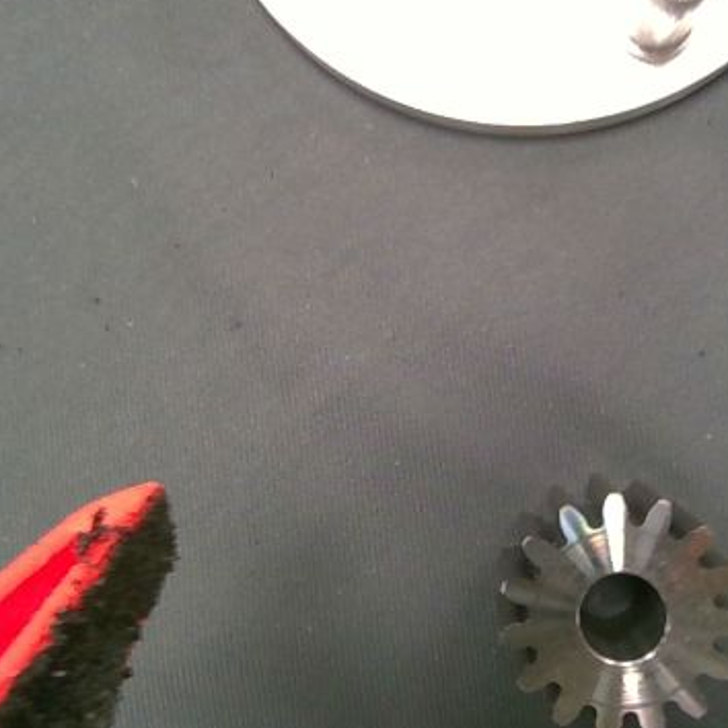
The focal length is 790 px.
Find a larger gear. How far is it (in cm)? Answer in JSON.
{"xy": [622, 624], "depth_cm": 14.1}
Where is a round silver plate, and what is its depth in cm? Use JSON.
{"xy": [482, 17], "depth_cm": 16.1}
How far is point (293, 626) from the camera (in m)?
0.158
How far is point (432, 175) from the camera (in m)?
0.163
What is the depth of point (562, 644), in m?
0.133
